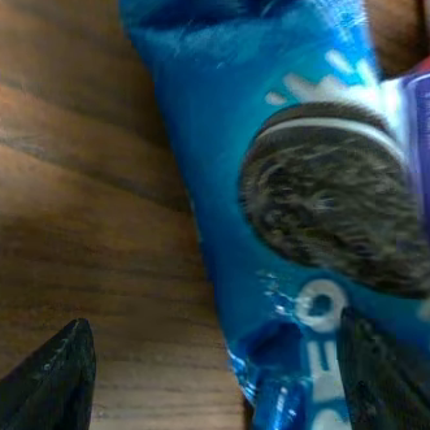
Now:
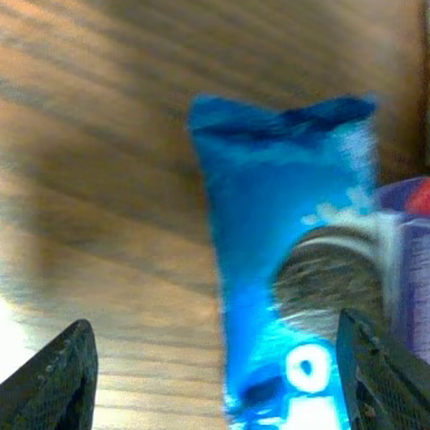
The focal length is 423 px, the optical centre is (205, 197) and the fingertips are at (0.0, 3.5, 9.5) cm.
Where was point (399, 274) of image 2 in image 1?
[416, 142]
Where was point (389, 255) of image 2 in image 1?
[400, 125]
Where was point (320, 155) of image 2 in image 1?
[292, 27]
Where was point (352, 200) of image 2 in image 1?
[336, 67]
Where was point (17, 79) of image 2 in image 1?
out of view
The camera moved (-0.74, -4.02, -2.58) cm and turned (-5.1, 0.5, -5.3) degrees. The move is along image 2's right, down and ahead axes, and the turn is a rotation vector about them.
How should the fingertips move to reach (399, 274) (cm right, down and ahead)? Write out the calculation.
Match in image 1: (416, 142)
Lens distortion: small
Without the rotation = (416, 142) rotated by (5.1, -0.5, 5.3) degrees = (420, 123)
Disparity in y = 123 − 274 = -151 px
Pixels from centre = 123 − 197 = -74 px
Depth = (focal length × move down − pixels from centre × move ahead) / disparity = (423 × (-4.02) − (-74) × (-2.58)) / (-151) = (-1700.46 − 190.92) / (-151) = -1891.38 / (-151) = 12.5 cm
Right of the camera = (x − centre x) × depth / focal length = (399 − 205) × 12.5 / 423 = 5.7 cm
Down from the camera = (y − centre y) × depth / focal length = (274 − 197) × 12.5 / 423 = 2.3 cm
From the fingertips = (right, down, depth) − fingertips = (5.7, 2.3, 12.5) − (0.0, 3.5, 9.5) = (5.7, -1.2, 3.0) cm
Between the fingers? no
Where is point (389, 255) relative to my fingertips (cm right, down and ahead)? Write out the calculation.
Match in image 1: (400, 125)
Lens distortion: small
Without the rotation = (400, 125) rotated by (5.1, -0.5, 5.3) degrees = (407, 105)
Disparity in y = 105 − 255 = -150 px
Pixels from centre = 105 − 197 = -92 px
Depth = (focal length × move down − pixels from centre × move ahead) / disparity = (423 × (-4.02) − (-92) × (-2.58)) / (-150) = (-1700.46 − 237.36) / (-150) = -1937.82 / (-150) = 12.9 cm
Right of the camera = (x − centre x) × depth / focal length = (389 − 205) × 12.9 / 423 = 5.6 cm
Down from the camera = (y − centre y) × depth / focal length = (255 − 197) × 12.9 / 423 = 1.8 cm
From the fingertips = (right, down, depth) − fingertips = (5.6, 1.8, 12.9) − (0.0, 3.5, 9.5) = (5.6, -1.7, 3.4) cm
Between the fingers? no
